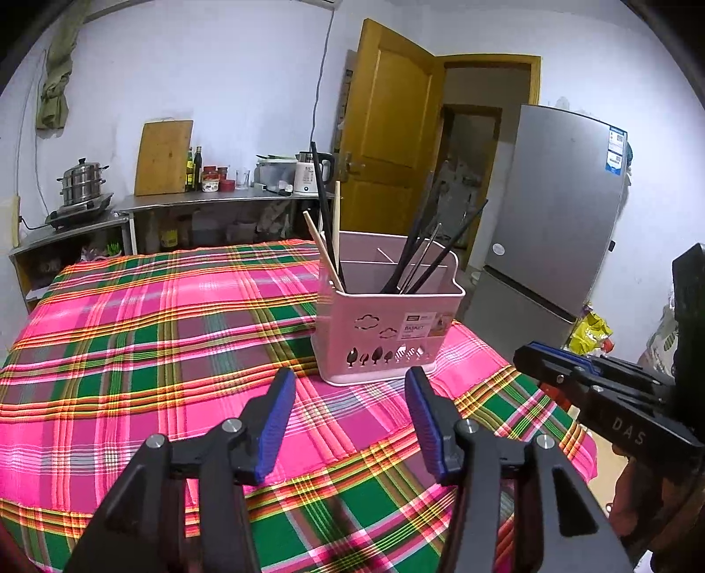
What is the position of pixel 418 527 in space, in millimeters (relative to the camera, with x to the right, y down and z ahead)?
(54, 172, 150)

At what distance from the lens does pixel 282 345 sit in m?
0.324

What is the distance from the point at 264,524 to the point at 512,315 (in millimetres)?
1144

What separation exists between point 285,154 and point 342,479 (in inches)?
70.70

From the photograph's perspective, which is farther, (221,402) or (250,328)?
(250,328)

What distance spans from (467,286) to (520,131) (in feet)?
6.084

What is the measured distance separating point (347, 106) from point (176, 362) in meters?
1.566

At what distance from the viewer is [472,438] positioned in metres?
0.067

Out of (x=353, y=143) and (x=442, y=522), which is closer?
(x=442, y=522)

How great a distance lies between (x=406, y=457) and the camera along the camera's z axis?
8.29 inches

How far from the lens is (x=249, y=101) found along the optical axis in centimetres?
122.6

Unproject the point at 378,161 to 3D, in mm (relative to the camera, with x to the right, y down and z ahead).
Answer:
(191, -898, 1557)

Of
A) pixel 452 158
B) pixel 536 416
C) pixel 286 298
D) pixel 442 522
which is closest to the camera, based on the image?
pixel 442 522

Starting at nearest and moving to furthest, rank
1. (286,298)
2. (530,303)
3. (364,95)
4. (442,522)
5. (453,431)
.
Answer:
(453,431) → (442,522) → (286,298) → (530,303) → (364,95)

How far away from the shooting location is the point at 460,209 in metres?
3.616

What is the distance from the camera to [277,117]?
4.536 feet

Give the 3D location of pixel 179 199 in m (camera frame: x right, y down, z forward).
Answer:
(-0.800, -0.493, 1.044)

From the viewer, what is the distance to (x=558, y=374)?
118 mm

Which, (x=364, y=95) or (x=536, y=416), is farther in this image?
(x=364, y=95)

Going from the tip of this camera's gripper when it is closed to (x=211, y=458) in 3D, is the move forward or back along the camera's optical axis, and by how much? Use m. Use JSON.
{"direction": "back", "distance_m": 0.071}

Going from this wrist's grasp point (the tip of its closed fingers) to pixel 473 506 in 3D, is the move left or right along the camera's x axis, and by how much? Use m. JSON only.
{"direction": "right", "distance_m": 0.029}

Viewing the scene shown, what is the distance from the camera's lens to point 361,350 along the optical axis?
0.271 meters

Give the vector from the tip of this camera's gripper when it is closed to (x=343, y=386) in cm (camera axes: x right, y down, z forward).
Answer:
(-0.5, 5.5, 15.2)

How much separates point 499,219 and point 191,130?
162.6 centimetres

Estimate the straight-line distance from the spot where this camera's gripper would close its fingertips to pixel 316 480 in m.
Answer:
0.120

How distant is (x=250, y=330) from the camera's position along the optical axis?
33.6cm

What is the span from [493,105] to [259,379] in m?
3.313
